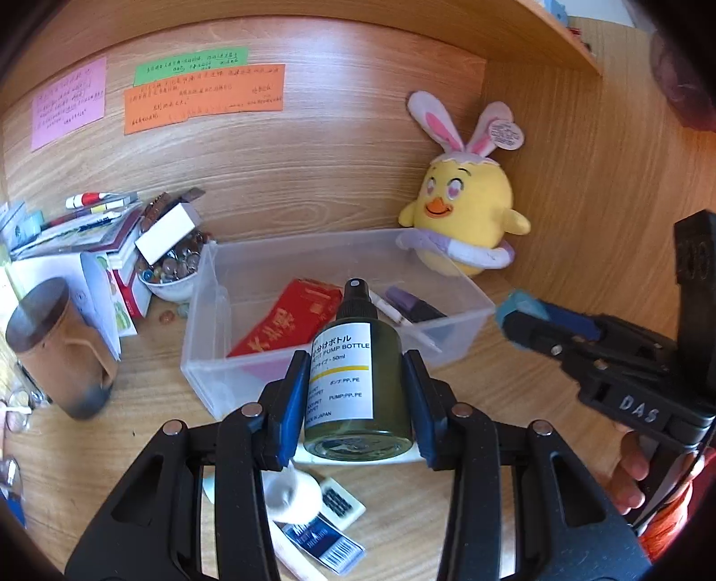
Compare point column 521, row 219 with point column 424, row 107: which one is closer to the camera?
A) point column 424, row 107
B) point column 521, row 219
B) point column 521, row 219
Compare the purple marker at pixel column 412, row 306 with the dark green pump bottle at pixel column 358, row 380: which one is closer to the camera?
A) the purple marker
B) the dark green pump bottle
B) the dark green pump bottle
Compare the tape at pixel column 522, row 306 with the yellow chick plush at pixel column 466, row 215: which one is closer to the camera?
A) the tape
B) the yellow chick plush
A) the tape
Compare point column 233, row 281 with point column 377, row 360: which one is closer to the camera?
A) point column 377, row 360
B) point column 233, row 281
A) point column 377, row 360
